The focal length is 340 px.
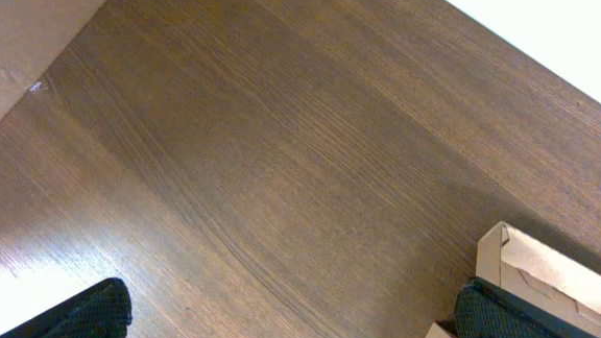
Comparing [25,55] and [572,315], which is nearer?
[572,315]

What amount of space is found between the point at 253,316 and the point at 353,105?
281 millimetres

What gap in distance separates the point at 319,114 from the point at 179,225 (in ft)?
0.732

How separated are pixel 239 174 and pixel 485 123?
305 mm

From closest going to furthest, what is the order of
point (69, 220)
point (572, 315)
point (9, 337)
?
point (9, 337), point (572, 315), point (69, 220)

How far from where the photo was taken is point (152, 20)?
46.8 centimetres

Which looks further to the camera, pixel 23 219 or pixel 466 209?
pixel 23 219

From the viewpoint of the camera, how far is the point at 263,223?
1.348ft

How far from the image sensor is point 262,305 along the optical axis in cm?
39.6

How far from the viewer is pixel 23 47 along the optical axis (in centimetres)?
43.0

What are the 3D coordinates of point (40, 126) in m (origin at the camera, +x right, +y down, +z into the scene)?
(-0.356, -0.058, 0.459)

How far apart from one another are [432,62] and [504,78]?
88 mm

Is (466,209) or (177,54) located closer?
(466,209)

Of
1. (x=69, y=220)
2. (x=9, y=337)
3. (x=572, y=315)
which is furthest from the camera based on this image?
(x=69, y=220)

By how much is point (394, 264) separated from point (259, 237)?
0.162 m

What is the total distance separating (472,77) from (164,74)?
39.5 cm

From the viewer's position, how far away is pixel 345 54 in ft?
1.426

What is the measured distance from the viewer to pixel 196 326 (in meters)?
0.399

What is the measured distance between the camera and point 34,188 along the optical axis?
0.446 meters

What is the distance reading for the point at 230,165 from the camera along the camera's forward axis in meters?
0.426

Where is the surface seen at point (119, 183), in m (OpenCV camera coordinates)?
(-0.234, 0.018, 0.436)

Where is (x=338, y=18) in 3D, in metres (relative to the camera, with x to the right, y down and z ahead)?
(0.050, -0.197, 0.443)

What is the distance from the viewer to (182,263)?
41.2 cm
